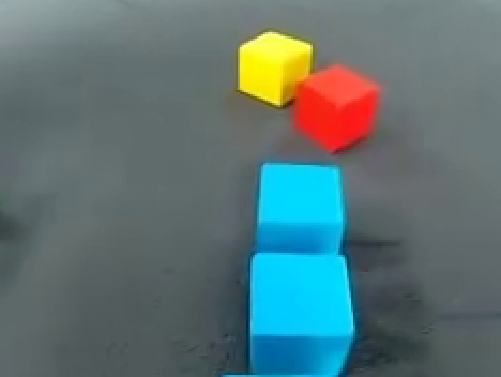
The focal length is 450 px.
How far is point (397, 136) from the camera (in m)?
0.24
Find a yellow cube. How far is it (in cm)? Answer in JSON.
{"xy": [275, 63], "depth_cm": 23.2}
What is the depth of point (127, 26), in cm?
31.8
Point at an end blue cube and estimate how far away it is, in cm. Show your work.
Position in the image: (298, 195)
Endpoints: (260, 207), (343, 210)
Span in the image = sqrt((343 - 260)^2 + (210 - 207)^2) = 83 px
Physical span: about 2.9 cm
Depth = focal length * physical span / span in the image = 450 * 2.9 / 83 = 15.7 cm
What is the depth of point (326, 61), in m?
0.29
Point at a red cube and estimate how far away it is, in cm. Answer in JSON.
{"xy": [337, 101], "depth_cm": 20.8}
